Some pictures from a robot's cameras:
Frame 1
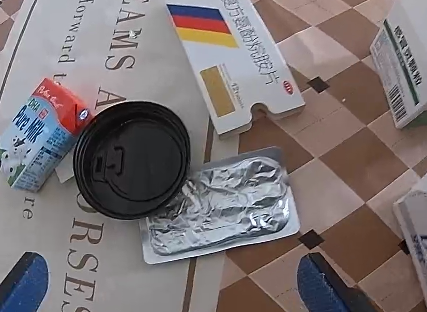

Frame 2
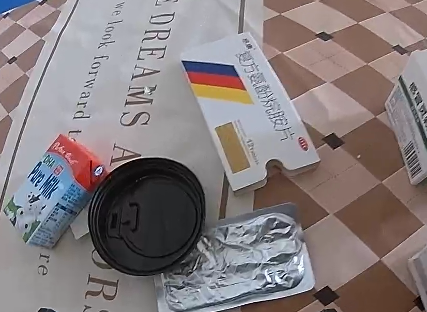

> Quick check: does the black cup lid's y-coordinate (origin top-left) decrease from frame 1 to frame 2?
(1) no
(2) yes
(1)
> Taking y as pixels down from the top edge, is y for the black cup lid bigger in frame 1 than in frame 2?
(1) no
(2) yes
(1)
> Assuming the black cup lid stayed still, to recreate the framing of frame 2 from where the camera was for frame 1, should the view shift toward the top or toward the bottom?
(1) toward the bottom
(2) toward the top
(2)
